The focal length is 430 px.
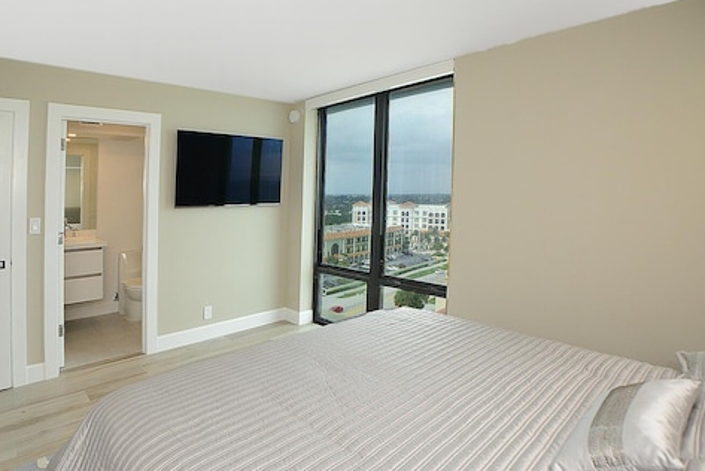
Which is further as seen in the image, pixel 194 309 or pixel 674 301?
pixel 194 309

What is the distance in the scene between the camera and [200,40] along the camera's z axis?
9.14 ft

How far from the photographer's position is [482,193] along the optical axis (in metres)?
3.14

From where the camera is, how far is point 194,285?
13.7 feet

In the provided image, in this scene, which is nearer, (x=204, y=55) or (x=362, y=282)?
(x=204, y=55)

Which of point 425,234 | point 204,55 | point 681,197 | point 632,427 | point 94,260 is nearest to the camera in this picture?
point 632,427

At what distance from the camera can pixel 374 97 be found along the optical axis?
4.13 m

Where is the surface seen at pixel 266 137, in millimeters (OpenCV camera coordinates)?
(-930, -1040, 4543)

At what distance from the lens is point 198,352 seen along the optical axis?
12.8 feet

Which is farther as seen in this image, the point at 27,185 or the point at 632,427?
the point at 27,185

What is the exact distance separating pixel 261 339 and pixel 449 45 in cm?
312

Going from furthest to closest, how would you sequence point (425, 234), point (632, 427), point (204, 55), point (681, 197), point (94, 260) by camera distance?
point (94, 260)
point (425, 234)
point (204, 55)
point (681, 197)
point (632, 427)

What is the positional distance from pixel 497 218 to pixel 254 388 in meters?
2.13

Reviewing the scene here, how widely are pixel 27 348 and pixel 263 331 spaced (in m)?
2.07

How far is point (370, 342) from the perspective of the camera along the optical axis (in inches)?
84.3

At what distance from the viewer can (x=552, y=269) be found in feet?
9.19

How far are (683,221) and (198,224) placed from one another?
3719 millimetres

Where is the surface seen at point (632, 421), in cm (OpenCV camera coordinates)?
(73, 48, 116)

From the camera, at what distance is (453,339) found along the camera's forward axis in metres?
2.25

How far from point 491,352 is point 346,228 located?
266cm

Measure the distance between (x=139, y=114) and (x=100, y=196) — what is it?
6.46 feet

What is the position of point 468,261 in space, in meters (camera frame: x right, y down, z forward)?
(0.85, 0.19, 3.22)

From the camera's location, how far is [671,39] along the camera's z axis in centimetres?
235
